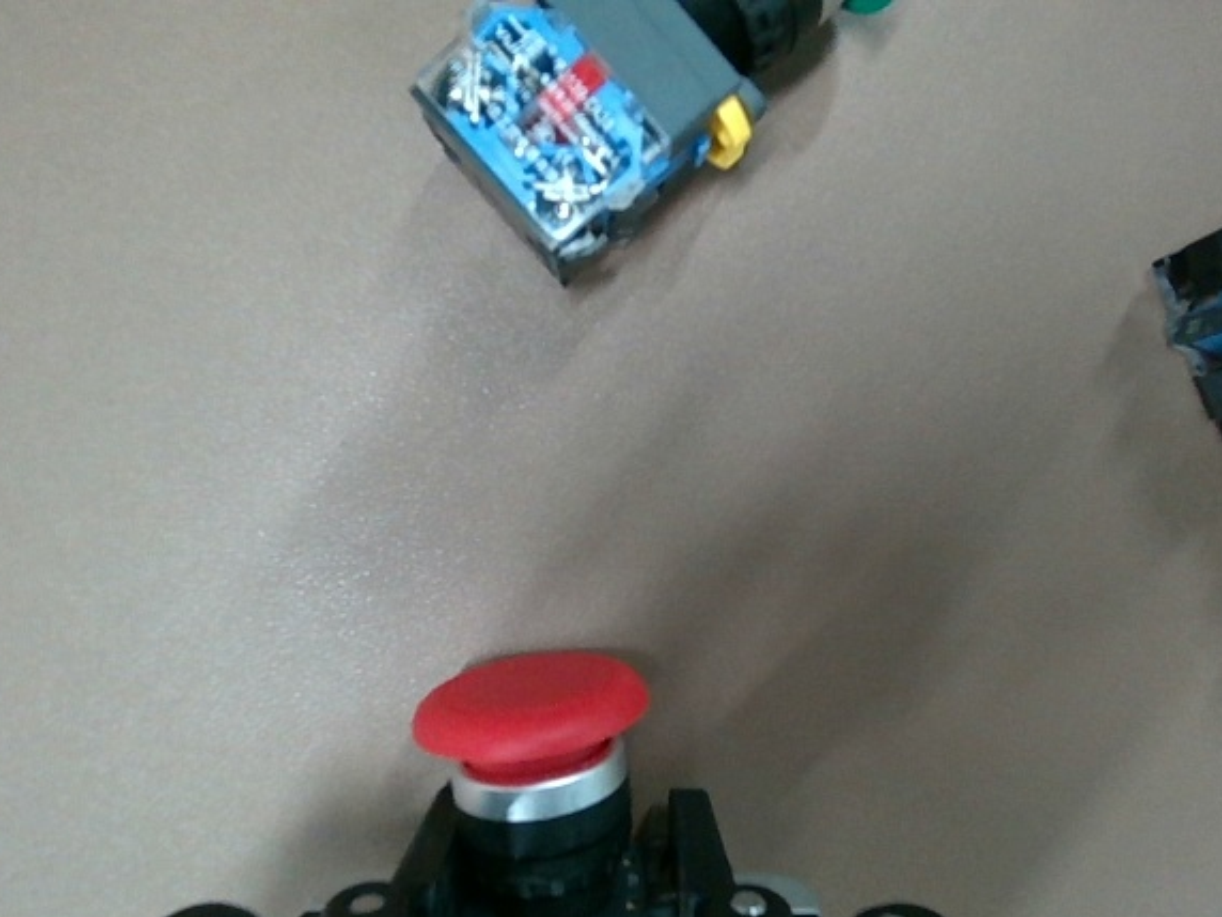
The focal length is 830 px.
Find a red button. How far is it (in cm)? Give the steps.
Location: (535, 717)
Opposite edges: (419, 745), (647, 688)
Span in the image = sqrt((647 - 419)^2 + (745 - 688)^2) = 235 px
True span: about 3.9 cm
Depth = focal length * true span / span in the image = 830 * 3.9 / 235 = 13.8 cm
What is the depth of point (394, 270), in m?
0.150
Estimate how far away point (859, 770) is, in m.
0.161
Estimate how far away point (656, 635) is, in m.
0.157
